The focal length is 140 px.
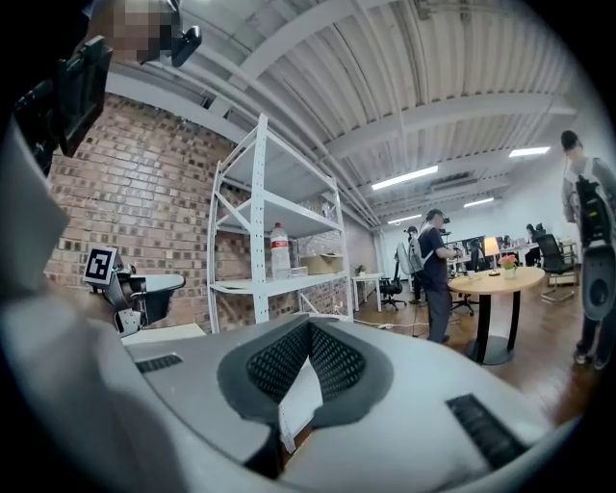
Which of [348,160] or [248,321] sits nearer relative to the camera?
[248,321]

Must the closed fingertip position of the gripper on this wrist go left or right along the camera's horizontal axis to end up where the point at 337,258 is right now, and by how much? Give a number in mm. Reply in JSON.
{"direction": "right", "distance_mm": 230}

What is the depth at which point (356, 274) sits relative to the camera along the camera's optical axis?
3372mm

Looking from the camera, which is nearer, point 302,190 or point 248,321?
point 248,321

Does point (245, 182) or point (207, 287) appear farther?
point (245, 182)

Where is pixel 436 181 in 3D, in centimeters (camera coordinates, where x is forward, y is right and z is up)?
(298.8, 345.4, 165.3)

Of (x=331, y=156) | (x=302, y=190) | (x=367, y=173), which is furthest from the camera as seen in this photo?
(x=367, y=173)

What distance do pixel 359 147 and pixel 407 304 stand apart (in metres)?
3.256

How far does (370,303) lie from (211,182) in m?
3.857

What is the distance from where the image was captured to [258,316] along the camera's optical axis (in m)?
0.504

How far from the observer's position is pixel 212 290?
33.58 inches

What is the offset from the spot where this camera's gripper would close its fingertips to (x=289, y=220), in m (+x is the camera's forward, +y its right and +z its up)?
(0.950, -0.136, 0.214)

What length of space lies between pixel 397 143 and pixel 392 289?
2.895 metres

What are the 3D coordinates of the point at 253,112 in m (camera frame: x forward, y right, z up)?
(1.138, -0.565, 1.344)

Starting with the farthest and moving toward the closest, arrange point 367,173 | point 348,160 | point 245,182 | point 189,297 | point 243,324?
point 367,173 → point 348,160 → point 245,182 → point 243,324 → point 189,297

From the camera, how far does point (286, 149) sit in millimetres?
846

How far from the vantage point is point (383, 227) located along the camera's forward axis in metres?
5.225

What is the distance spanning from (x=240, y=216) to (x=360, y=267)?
126.65 inches

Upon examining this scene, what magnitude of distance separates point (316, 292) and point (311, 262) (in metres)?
1.048

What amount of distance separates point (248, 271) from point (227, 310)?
14.44 inches

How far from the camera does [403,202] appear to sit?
4.005 m

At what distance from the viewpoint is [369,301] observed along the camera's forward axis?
348.3 cm

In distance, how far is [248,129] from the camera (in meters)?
1.602

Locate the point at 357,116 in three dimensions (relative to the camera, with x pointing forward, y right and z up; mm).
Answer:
(1597, 686, 1762)

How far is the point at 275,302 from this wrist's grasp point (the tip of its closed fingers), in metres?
1.393

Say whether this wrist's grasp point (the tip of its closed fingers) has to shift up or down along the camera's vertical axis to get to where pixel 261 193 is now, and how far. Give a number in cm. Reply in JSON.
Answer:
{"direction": "up", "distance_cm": 27.8}

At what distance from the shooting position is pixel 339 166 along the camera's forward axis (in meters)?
2.140
